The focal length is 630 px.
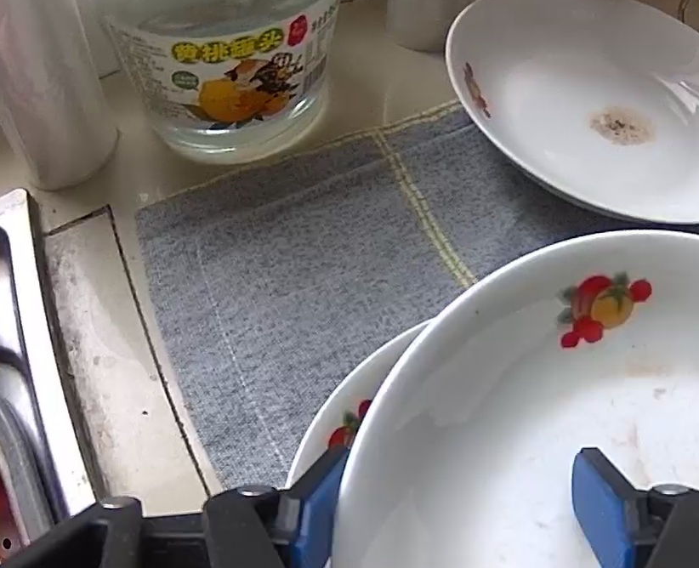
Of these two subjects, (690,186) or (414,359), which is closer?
(414,359)

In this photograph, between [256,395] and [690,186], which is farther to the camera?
[690,186]

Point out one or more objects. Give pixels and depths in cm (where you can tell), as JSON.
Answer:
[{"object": "pale stone counter", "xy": [136, 326], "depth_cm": 25.6}, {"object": "grey checked mat", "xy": [306, 250], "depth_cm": 27.4}, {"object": "glass jar", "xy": [221, 20]}, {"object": "stained white plate", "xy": [612, 101], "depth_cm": 31.5}]

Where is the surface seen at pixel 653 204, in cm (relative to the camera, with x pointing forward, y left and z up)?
(27.2, -14.1, 3.9)

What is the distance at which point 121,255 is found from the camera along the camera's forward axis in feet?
0.914

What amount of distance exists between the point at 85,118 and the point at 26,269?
0.252ft

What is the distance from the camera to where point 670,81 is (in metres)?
0.325

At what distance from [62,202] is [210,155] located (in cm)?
8.0

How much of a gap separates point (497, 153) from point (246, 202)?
0.122 m

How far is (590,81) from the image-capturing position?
0.323m

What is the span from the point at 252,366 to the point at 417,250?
0.087m

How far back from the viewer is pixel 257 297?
25.9 cm

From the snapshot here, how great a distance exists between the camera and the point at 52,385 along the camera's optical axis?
23.4 centimetres

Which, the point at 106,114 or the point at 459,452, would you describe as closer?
the point at 459,452

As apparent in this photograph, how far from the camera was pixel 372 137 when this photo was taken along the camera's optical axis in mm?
307

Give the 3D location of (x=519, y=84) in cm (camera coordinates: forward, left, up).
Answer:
(31.7, -8.7, 10.7)

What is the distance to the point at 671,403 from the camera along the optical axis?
0.163 meters

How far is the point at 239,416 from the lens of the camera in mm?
232
